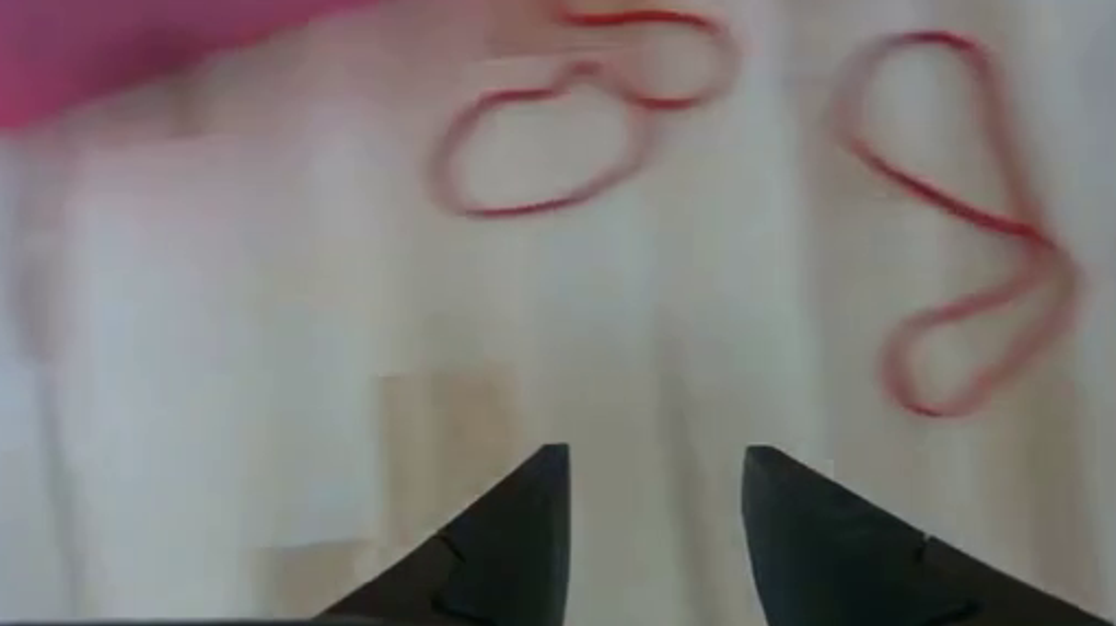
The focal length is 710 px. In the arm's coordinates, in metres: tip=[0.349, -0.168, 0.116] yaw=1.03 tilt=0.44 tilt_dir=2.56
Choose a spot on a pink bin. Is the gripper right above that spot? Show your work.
Pink bin: pixel (27, 29)
Spot straight below the gripper: (624, 449)
Offset right in the image ≈ -0.150 m
Offset up in the image ≈ 0.106 m
Image right, in the arm's axes = (cos(yaw), sin(yaw)) = (cos(1.03), sin(1.03)) = (0.515, 0.857)
Image up, in the arm's axes = (-sin(yaw), cos(yaw)) = (-0.857, 0.515)
Move = offset right × image right + offset up × image up = -0.150 × (0.515, 0.857) + 0.106 × (-0.857, 0.515) = (-0.168, -0.074) m
New position = tip + move = (0.349, -0.168) + (-0.168, -0.074) = (0.181, -0.242) m
Length of the move = √((-0.168)² + (-0.074)²) = 0.184 m
Lined up (within 0.02 m)? 0.184 ≥ 0.02, so no
